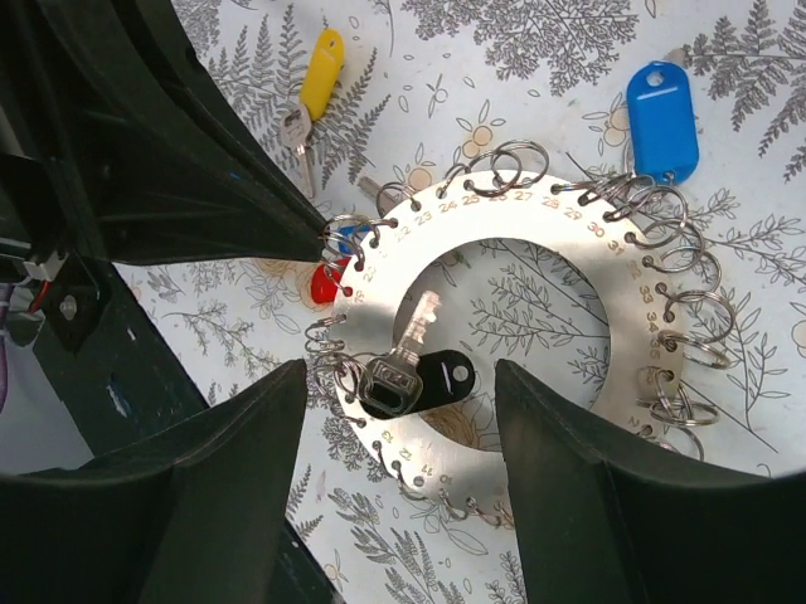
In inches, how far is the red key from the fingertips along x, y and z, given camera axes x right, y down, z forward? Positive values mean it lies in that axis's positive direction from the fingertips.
(-1.7, -1.2, 4.9)
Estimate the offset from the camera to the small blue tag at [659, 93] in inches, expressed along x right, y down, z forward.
(3.9, -3.3, 7.5)
